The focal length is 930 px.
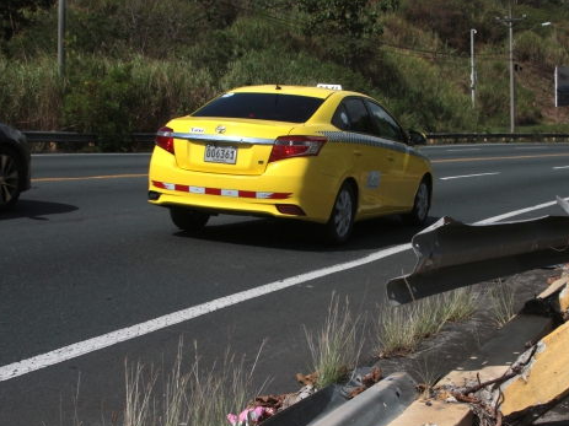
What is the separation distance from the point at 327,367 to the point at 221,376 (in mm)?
631

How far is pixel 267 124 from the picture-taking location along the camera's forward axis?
9240 millimetres

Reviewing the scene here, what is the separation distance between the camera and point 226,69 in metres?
40.7

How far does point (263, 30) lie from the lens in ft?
169

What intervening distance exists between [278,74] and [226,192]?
32.0 metres

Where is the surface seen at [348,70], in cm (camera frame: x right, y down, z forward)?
(338, -754, 4913)

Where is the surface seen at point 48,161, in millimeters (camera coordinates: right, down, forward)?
(-4716, -1032, 18472)

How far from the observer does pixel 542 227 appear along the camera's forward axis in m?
6.61

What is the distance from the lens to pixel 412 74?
199 feet

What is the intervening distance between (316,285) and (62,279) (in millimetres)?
2086

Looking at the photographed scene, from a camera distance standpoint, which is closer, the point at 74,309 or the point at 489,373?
the point at 489,373

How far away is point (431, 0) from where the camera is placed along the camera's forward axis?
79282 mm

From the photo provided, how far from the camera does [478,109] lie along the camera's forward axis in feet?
212

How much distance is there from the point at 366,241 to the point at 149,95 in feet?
62.0

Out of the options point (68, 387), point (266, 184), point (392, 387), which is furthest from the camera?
point (266, 184)

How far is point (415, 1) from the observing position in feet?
259

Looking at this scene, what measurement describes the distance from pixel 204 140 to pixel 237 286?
224 centimetres

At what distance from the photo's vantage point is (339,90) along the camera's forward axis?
1039cm

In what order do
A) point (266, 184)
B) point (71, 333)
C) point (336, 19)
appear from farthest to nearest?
point (336, 19), point (266, 184), point (71, 333)

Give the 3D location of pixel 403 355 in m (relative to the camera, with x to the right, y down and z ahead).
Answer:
(0.71, 0.85, 5.55)

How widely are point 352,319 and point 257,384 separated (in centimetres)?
173

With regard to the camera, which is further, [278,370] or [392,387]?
[278,370]

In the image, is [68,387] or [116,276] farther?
[116,276]
